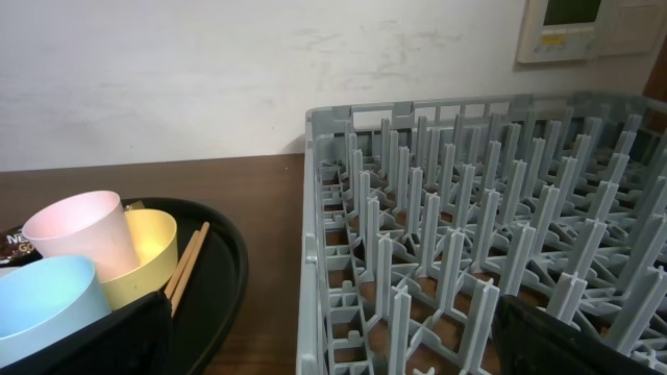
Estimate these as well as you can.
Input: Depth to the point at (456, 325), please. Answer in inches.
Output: 10.9
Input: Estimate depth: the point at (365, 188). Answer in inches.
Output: 13.3
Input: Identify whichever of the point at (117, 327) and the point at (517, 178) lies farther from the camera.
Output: point at (517, 178)
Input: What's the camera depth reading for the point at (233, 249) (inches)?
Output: 14.6
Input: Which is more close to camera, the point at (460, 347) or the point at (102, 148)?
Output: point at (460, 347)
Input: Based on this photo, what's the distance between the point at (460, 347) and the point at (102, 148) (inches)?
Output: 25.9
